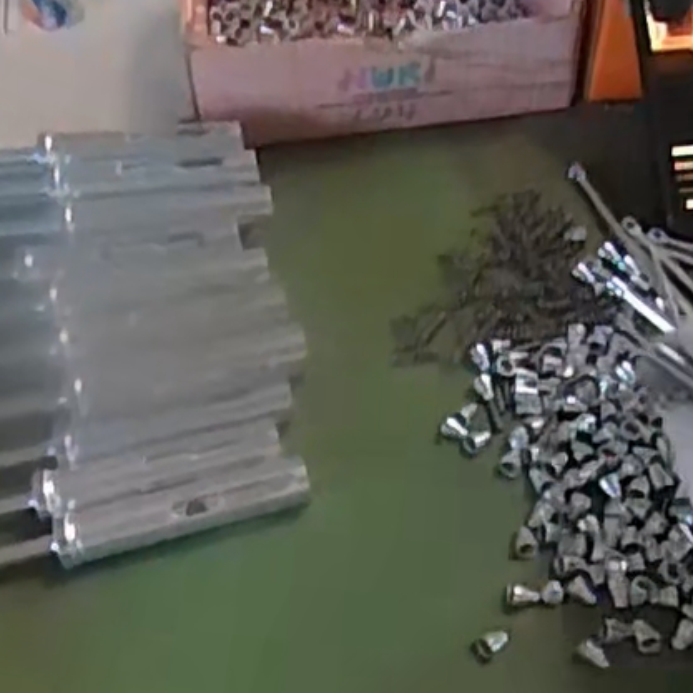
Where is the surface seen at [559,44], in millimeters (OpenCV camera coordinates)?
(94, -134, 448)

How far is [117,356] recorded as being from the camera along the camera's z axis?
0.376 m

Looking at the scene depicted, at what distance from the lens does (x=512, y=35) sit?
44.0 cm

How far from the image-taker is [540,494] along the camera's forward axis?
35.6 cm

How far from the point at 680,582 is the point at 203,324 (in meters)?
0.191

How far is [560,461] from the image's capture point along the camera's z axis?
0.362 m

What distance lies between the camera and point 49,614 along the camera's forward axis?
34.3cm

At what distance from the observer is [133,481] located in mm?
355

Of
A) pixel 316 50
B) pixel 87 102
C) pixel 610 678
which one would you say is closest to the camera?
pixel 610 678

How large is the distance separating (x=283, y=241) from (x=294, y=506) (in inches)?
4.60

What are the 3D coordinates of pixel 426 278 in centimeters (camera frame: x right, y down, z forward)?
(3.3, -2.8, 41.5)

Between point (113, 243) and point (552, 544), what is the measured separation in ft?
0.673

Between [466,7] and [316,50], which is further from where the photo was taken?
[466,7]

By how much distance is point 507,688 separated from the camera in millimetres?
320

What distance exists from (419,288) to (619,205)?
96 millimetres

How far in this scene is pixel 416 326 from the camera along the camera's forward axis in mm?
403

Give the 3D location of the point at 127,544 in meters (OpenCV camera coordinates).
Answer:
(-0.074, 0.067, 0.344)

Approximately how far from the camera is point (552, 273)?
413 millimetres

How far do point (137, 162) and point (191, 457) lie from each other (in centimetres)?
14.4

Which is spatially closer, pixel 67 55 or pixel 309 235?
pixel 309 235

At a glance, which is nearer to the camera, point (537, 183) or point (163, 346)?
point (163, 346)

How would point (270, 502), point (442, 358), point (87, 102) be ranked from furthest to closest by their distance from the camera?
point (87, 102) > point (442, 358) > point (270, 502)

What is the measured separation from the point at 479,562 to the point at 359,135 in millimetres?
216
